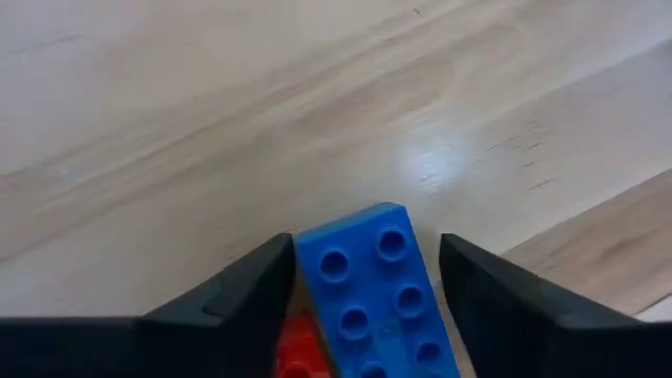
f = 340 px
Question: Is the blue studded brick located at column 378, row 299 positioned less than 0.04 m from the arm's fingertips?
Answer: yes

